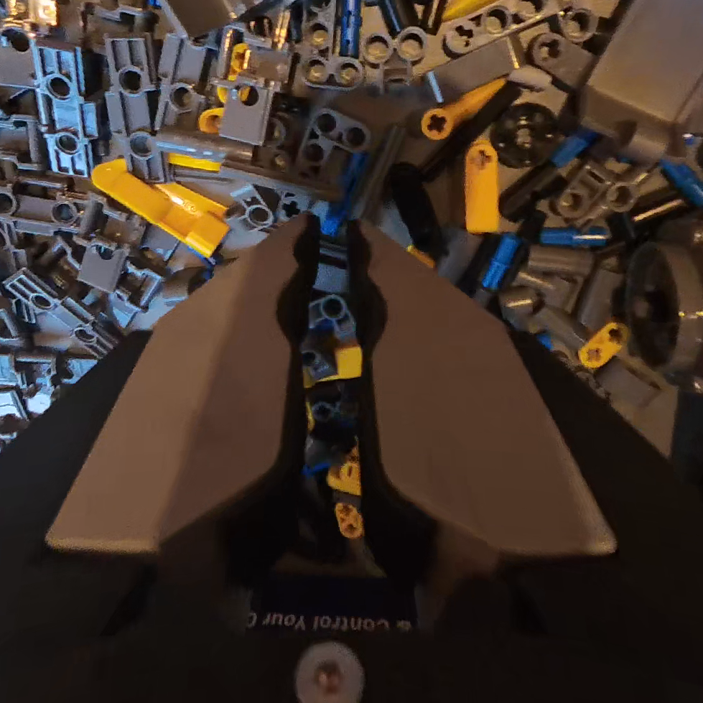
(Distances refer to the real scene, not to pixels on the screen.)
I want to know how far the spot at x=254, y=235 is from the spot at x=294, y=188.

2.5 centimetres

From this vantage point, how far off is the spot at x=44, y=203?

15.4 centimetres

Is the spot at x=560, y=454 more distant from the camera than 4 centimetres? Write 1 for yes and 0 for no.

1

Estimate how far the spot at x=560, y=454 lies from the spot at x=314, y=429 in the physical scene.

11.7 centimetres

